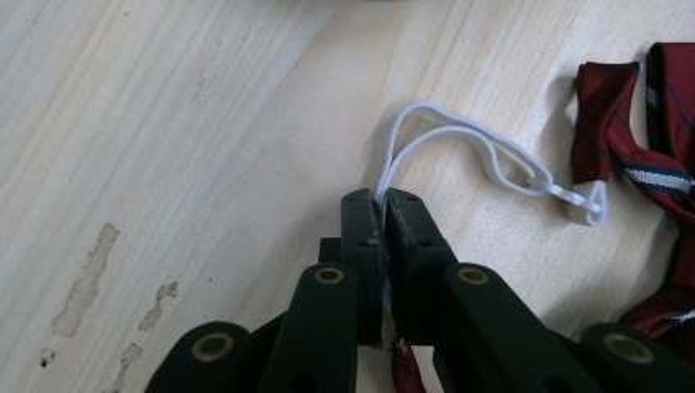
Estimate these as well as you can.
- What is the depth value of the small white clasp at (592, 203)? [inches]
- 4.3 in.
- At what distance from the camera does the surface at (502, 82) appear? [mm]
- 113 mm.
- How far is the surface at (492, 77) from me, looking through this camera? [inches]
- 4.4 in.
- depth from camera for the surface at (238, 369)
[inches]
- 2.0 in.
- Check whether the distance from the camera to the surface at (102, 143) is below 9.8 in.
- Yes.
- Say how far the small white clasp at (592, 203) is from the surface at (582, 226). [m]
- 0.008 m.
